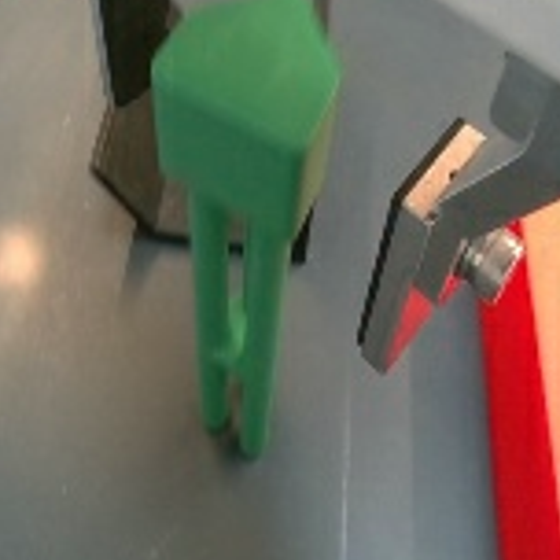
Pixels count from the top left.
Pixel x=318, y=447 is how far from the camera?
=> 10.0 inches.
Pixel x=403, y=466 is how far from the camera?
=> 10.0 inches.
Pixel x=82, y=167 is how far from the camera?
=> 12.2 inches.
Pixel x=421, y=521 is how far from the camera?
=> 9.6 inches.
